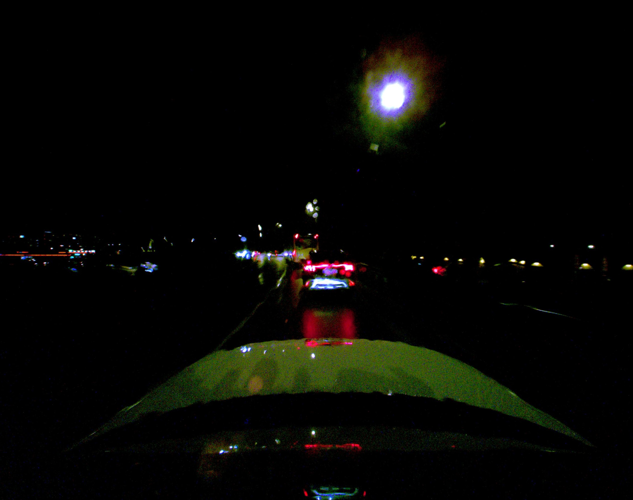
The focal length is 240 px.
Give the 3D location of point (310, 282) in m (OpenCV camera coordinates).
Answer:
(-0.31, 0.99, 6.99)

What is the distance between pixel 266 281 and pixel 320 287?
5.77 meters

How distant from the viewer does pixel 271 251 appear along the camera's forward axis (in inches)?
2276

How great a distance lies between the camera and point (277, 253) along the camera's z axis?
58170mm

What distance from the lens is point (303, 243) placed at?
72.6ft

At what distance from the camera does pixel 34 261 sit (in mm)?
7507

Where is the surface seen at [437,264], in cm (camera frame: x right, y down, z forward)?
(447, 62, 911)

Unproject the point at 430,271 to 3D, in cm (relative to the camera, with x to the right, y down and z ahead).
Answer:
(438, 89, 944)

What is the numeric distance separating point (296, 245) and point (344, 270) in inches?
603

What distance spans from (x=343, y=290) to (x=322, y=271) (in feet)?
2.75

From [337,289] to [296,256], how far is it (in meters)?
15.3

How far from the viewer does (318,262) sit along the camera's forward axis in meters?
7.04

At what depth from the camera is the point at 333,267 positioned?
7056mm

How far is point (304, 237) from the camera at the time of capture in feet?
72.7

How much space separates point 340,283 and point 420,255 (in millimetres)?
4604

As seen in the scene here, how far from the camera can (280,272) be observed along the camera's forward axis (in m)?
17.3

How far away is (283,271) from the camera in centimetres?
1794

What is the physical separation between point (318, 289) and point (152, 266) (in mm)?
11412

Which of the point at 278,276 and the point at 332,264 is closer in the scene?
the point at 332,264
